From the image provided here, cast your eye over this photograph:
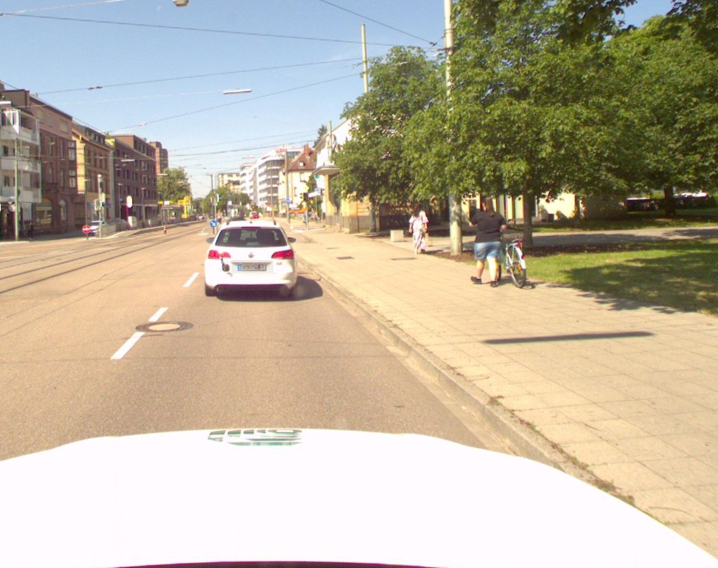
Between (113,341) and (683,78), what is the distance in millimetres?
19916

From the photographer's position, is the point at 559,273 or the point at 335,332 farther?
the point at 559,273

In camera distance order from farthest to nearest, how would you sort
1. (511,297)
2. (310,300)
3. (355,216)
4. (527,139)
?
(355,216) > (527,139) > (310,300) > (511,297)

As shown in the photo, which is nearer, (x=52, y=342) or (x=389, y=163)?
(x=52, y=342)

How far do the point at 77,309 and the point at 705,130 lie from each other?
61.5 ft

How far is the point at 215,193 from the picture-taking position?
4587cm

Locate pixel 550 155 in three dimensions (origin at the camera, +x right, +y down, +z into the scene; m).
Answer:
(5.01, -3.50, 16.71)

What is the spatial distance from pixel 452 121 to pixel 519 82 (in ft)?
8.91

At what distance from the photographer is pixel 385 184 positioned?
28.2 m

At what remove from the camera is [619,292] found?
31.1 feet

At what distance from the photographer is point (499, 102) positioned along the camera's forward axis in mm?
15971

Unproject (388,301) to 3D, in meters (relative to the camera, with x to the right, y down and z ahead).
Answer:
(0.38, 0.25, 9.53)

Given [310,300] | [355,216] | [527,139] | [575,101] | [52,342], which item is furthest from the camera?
[355,216]

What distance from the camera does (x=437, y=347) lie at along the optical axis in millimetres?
6368

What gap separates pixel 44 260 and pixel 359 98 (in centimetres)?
1674

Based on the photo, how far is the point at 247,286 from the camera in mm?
9711

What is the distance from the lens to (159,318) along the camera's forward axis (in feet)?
27.5

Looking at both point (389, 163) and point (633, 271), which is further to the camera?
point (389, 163)

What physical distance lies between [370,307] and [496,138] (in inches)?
429

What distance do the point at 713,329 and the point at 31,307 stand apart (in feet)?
32.5

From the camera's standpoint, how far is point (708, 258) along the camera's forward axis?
1405cm

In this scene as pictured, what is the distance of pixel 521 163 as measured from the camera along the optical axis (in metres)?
17.1

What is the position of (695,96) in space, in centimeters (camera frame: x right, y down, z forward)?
(1041, -601, 2021)
